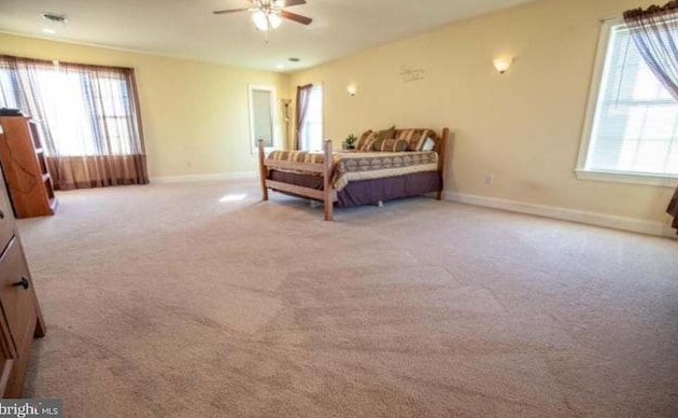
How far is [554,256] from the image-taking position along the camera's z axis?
2463mm

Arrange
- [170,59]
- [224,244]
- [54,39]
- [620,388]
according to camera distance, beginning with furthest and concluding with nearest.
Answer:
[170,59] → [54,39] → [224,244] → [620,388]

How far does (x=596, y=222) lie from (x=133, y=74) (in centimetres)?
735

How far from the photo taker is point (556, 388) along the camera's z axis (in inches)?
46.5

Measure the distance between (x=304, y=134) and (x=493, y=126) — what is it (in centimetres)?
441

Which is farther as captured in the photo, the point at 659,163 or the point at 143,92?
the point at 143,92

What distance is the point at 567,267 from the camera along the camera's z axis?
2262mm

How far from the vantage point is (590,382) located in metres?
1.21

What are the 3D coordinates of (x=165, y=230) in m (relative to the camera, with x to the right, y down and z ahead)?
(-1.82, 0.22, 3.16)

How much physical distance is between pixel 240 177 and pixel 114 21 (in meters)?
3.54

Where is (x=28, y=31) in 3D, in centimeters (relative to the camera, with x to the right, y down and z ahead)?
(-462, -263, 449)

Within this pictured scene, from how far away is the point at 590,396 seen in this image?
45.0 inches

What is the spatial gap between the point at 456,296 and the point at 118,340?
1820 mm

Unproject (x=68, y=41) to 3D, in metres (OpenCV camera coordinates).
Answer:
(-4.40, -2.72, 4.91)

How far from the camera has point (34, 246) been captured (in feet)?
8.78

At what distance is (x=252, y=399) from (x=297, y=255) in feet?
4.59

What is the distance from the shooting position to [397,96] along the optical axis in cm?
509

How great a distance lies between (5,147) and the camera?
11.4ft

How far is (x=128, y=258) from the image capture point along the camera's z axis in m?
2.44

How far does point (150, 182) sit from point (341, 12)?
4811 millimetres

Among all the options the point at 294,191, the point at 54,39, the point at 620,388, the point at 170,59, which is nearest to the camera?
the point at 620,388

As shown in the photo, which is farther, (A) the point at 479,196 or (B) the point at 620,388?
(A) the point at 479,196

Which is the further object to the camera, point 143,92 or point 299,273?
point 143,92
